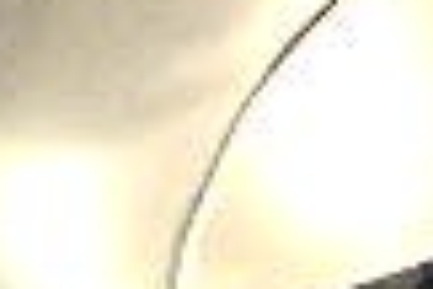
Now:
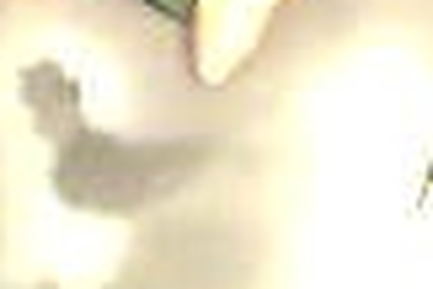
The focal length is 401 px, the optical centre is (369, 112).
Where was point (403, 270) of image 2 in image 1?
[310, 95]
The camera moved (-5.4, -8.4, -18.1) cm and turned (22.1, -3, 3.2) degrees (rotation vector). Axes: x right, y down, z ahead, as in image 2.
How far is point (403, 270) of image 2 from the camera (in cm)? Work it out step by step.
Same point in image 1: (310, 95)
Lens distortion: too large to triangulate
Depth ≈ 39.3 cm
